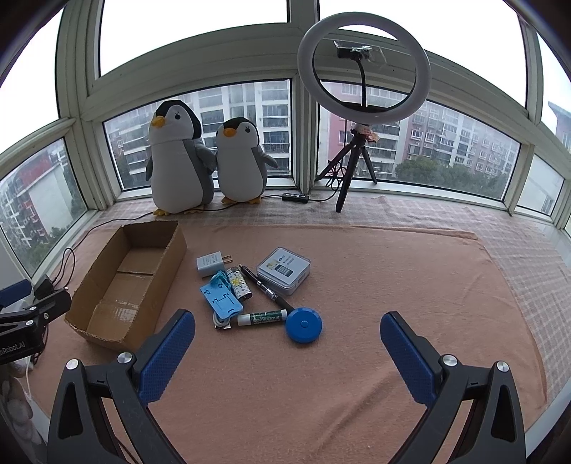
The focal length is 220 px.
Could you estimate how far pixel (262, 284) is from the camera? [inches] Maybe 13.6 in.
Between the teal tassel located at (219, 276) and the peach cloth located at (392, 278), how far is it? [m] Just about 0.300 m.
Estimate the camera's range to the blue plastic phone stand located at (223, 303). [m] The camera is 0.303 m from the blue plastic phone stand located at (223, 303).
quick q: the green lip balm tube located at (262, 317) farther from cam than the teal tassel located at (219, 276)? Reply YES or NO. NO
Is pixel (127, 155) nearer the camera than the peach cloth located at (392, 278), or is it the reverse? It's the peach cloth located at (392, 278).
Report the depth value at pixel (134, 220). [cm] Depth: 53.5 cm.
